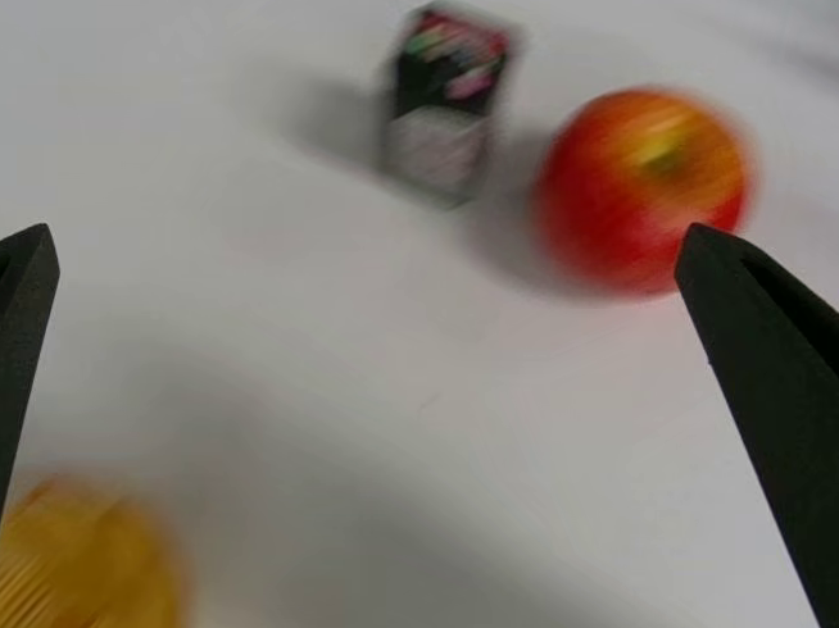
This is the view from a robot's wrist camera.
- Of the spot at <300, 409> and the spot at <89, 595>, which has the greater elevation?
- the spot at <89, 595>
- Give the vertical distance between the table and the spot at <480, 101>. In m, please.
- 0.080 m
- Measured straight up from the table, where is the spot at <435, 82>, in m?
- 0.083 m
